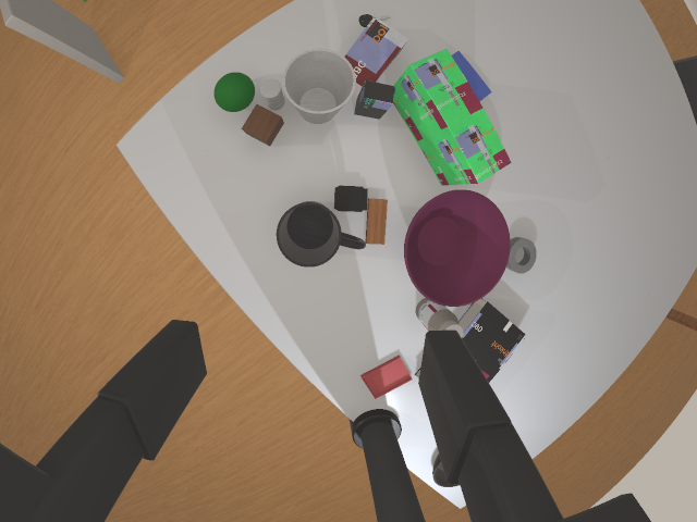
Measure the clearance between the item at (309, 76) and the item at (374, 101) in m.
0.015
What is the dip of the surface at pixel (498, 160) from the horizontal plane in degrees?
0
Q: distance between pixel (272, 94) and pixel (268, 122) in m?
0.040
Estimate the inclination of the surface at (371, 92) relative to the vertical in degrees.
89
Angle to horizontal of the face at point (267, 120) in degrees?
0
